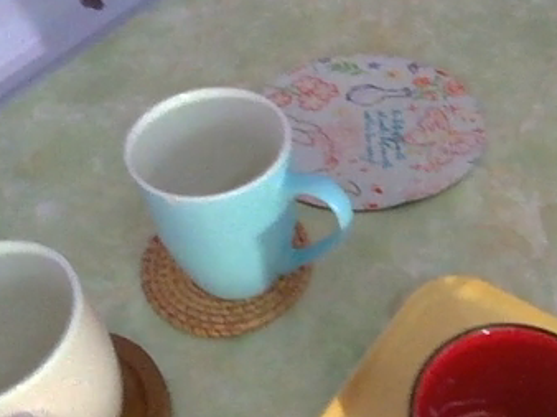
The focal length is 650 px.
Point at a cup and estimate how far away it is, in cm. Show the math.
Pixel: (210, 152)
Edges: (165, 100), (291, 269)
Size in pixels = sqrt((291 - 165)^2 + (269 - 100)^2) = 211 px
Real size: about 11.7 cm
Distance from the camera = focal length * real size / size in pixels = 650 * 11.7 / 211 = 36.0 cm
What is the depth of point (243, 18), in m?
0.584
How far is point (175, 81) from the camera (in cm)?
53.0
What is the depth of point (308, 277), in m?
0.402
